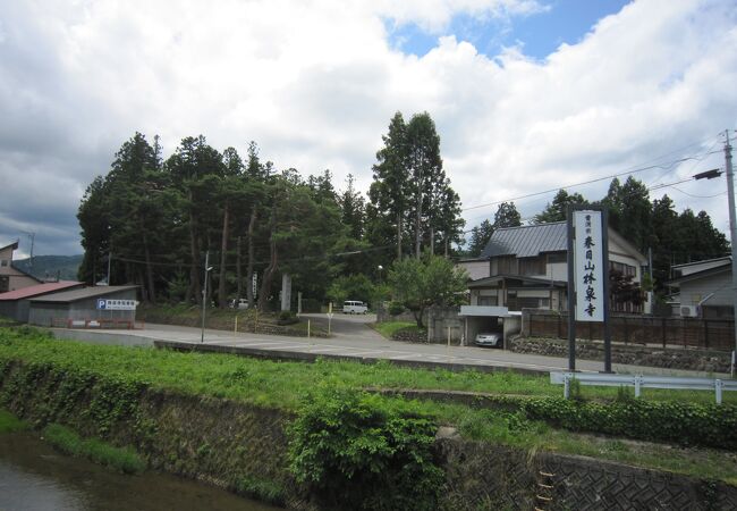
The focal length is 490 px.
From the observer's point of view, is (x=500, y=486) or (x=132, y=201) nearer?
(x=500, y=486)

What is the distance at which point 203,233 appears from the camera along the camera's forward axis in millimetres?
47250

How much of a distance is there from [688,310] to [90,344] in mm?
34402

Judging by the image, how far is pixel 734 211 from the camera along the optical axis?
53.3 feet

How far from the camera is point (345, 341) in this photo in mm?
32094

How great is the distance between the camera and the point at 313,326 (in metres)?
38.3

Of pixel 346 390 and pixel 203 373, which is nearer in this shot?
pixel 346 390

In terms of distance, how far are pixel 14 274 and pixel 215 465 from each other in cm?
6113

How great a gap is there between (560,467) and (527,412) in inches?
69.1

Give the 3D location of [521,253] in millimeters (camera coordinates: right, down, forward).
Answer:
(12468, -139, 39656)

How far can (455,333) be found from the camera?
33000 mm

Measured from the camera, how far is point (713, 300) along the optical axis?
2995cm

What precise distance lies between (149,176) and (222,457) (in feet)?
150

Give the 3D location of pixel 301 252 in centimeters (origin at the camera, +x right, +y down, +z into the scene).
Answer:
(-545, -23, 3919)

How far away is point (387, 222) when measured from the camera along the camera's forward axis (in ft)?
156

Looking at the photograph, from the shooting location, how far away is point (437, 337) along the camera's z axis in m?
33.4

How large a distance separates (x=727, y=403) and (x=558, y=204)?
57.1 metres

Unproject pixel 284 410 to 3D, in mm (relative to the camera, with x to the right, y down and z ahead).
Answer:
(-1880, 3445, 10797)

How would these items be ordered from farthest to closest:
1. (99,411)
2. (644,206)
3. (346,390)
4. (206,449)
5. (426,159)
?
(644,206) > (426,159) > (99,411) > (206,449) > (346,390)

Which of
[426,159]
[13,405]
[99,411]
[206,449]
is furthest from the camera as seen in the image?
[426,159]

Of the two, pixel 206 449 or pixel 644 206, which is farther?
pixel 644 206

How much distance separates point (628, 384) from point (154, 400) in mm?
11748

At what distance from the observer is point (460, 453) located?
862 centimetres
